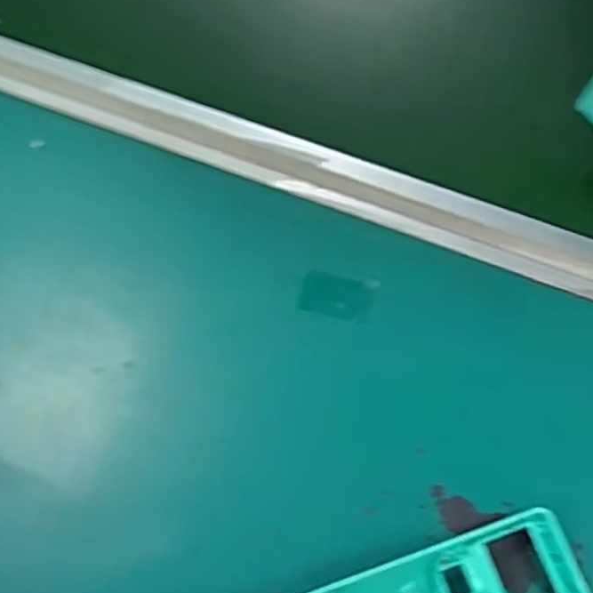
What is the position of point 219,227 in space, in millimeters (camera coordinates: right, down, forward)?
(-43, -37, 474)

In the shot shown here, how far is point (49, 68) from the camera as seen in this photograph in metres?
0.483

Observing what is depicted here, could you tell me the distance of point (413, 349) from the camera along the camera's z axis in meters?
0.482

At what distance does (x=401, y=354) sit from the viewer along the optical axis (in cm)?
48.4

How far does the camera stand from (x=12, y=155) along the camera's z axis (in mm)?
454

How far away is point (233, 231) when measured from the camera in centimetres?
47.6

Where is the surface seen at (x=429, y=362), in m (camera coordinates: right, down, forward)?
(0.094, 0.049, 0.476)

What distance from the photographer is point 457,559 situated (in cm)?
29.5

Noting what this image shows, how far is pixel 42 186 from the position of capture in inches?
17.89

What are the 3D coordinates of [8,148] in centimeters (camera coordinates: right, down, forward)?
(-15.7, -7.6, 45.5)

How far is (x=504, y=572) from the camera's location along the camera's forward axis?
305 mm

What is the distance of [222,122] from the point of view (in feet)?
1.481
